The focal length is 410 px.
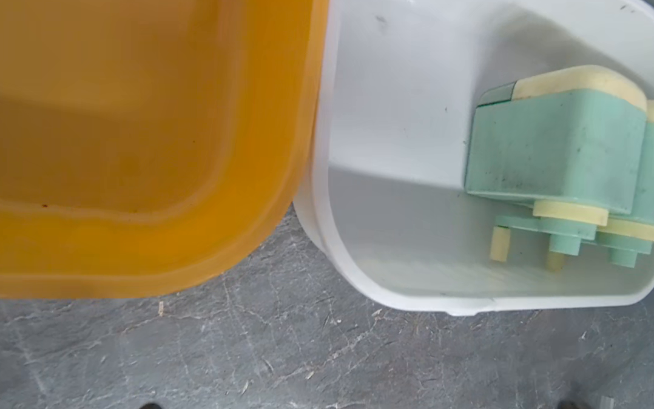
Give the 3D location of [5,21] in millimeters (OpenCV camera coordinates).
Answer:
(-114, -61, 154)

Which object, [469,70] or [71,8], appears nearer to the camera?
[71,8]

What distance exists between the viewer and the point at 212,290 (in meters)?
0.19

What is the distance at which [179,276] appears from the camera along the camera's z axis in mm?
122

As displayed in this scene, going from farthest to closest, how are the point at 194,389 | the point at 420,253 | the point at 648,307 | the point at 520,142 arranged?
the point at 648,307, the point at 420,253, the point at 520,142, the point at 194,389

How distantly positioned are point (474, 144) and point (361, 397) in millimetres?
154

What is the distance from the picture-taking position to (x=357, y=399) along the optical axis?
0.22 m

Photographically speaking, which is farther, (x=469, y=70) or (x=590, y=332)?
(x=590, y=332)

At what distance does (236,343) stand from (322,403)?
0.188 ft

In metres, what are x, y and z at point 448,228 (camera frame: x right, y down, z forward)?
(0.075, 0.014, 0.244)

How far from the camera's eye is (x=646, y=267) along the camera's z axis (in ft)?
0.76

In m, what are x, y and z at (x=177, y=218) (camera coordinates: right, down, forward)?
(-0.062, 0.005, 0.175)

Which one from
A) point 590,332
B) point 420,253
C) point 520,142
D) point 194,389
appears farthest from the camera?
point 590,332

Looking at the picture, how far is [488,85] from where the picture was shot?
10.05 inches

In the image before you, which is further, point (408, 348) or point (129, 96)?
point (408, 348)

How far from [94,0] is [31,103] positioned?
0.144 feet

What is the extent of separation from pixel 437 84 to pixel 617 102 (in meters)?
0.09

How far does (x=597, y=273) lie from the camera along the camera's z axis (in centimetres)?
23.7

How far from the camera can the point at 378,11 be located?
0.22 m

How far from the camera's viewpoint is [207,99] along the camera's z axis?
0.18 metres

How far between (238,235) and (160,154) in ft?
0.22

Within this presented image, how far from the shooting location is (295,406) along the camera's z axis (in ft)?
0.68

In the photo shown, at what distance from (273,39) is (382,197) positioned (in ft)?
0.33
